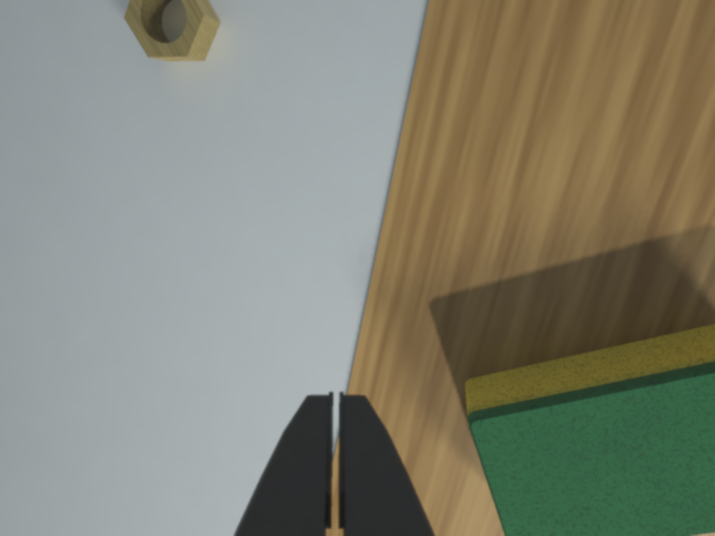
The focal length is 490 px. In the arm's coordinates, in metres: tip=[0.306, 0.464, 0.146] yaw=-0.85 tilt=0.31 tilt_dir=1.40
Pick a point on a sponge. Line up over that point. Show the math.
Sponge: pixel (603, 440)
Spot straight below the gripper: (389, 262)
Error right in the picture ~ 0.078 m
Error up in the picture ~ -0.048 m
Picture right, in the arm's axes = (cos(yaw), sin(yaw)) = (cos(-0.85), sin(-0.85)) = (0.660, -0.751)
Picture up, in the arm's axes = (-sin(yaw), cos(yaw)) = (0.751, 0.660)
Move = error right * picture right + error up * picture up = 0.078 * (0.660, -0.751) + (-0.048) * (0.751, 0.660) = (0.015, -0.090) m
New position = tip + move = (0.306, 0.464) + (0.015, -0.090) = (0.321, 0.374) m
Length of the move = sqrt(0.015**2 + (-0.090)**2) = 0.091 m
Lined up already (within 0.02 m)? 0.091 >= 0.02, so no
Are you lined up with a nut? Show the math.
Nut: pixel (155, 37)
Spot straight below the gripper: (389, 262)
Error right in the picture ~ -0.086 m
Error up in the picture ~ 0.079 m
Picture right, in the arm's axes = (cos(yaw), sin(yaw)) = (cos(-0.85), sin(-0.85)) = (0.660, -0.751)
Picture up, in the arm's axes = (-sin(yaw), cos(yaw)) = (0.751, 0.660)
Move = error right * picture right + error up * picture up = -0.086 * (0.660, -0.751) + 0.079 * (0.751, 0.660) = (0.003, 0.117) m
New position = tip + move = (0.306, 0.464) + (0.003, 0.117) = (0.309, 0.581) m
Length of the move = sqrt(0.003**2 + 0.117**2) = 0.117 m
Lined up (within 0.02 m)? 0.117 >= 0.02, so no
